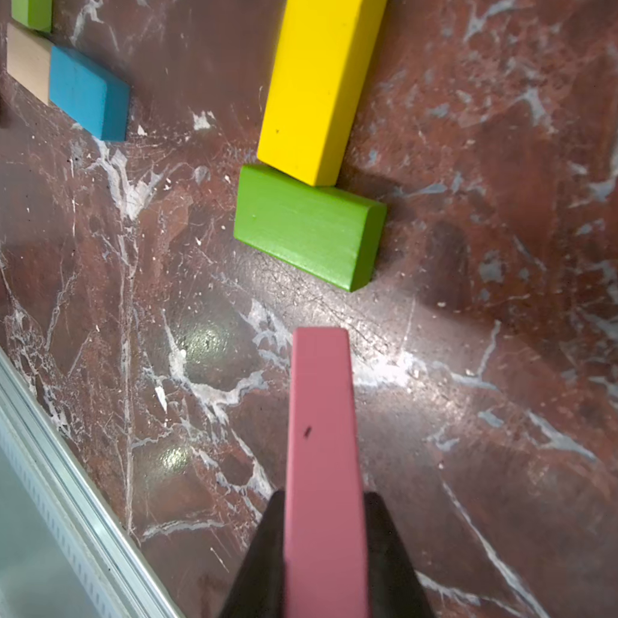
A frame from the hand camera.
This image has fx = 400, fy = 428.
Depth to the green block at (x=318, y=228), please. 5.7 in
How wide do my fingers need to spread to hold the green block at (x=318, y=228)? 1.2 in
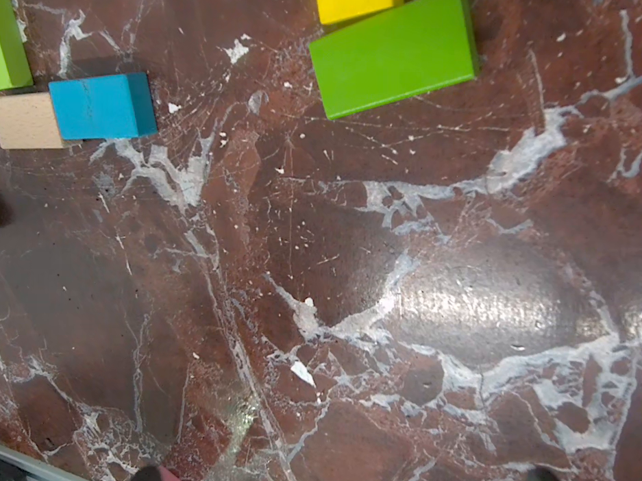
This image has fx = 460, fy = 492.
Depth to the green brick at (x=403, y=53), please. 6.6 in
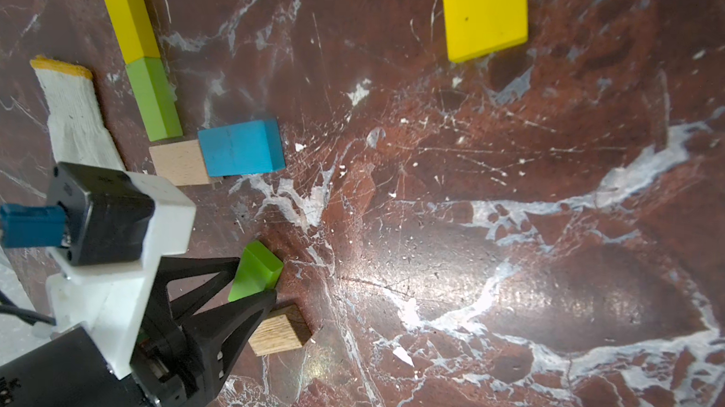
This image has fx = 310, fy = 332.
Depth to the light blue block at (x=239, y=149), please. 8.0 in
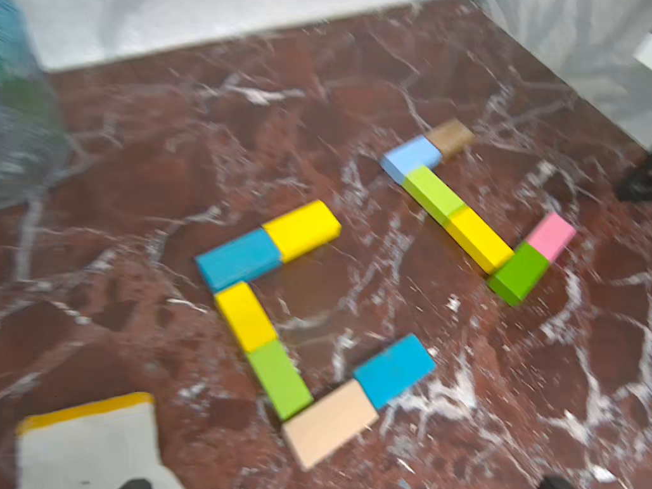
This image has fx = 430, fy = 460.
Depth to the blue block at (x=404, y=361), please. 12.6 in
